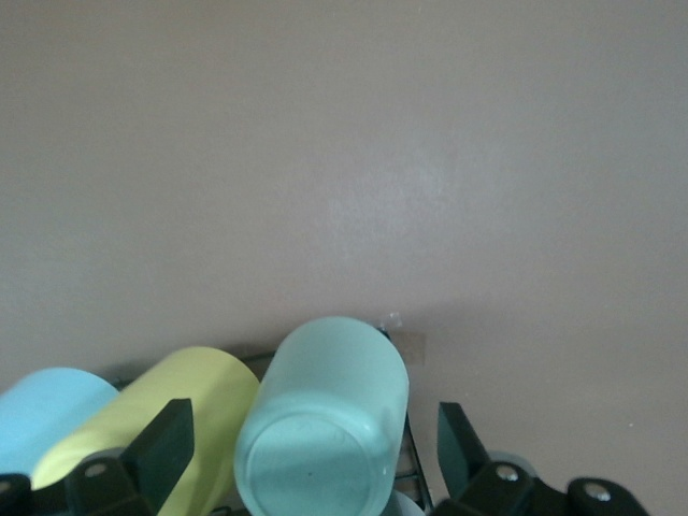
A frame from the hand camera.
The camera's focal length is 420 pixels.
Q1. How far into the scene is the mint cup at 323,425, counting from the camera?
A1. 5.5in

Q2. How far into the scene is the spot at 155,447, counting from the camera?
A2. 4.7in

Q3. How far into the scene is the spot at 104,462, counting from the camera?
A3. 4.3in

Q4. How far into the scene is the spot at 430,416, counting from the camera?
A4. 11.9in

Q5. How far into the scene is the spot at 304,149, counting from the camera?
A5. 12.1in

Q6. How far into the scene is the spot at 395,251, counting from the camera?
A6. 12.0in

